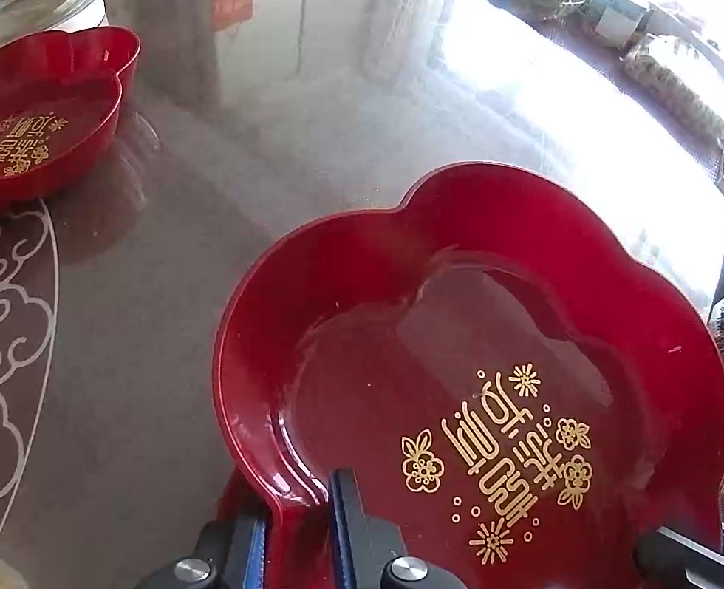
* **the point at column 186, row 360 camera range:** 17.9cm
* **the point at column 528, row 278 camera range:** 17.7cm
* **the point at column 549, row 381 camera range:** 16.0cm
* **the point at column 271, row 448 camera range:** 12.3cm
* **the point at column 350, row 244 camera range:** 15.0cm
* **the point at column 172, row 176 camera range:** 22.6cm
